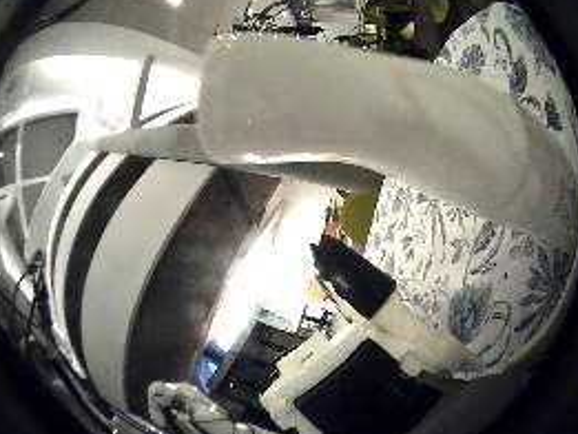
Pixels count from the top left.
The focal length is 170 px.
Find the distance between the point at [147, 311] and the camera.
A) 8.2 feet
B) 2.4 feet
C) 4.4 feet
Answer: C) 4.4 feet
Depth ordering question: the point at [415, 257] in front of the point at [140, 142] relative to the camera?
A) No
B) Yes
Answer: B) Yes
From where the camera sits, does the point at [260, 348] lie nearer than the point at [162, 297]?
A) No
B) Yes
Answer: A) No
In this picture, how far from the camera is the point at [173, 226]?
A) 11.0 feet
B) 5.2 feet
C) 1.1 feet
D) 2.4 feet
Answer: B) 5.2 feet
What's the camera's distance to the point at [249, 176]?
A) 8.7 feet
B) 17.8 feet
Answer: A) 8.7 feet
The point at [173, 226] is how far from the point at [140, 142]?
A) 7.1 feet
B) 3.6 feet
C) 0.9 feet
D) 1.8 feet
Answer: A) 7.1 feet
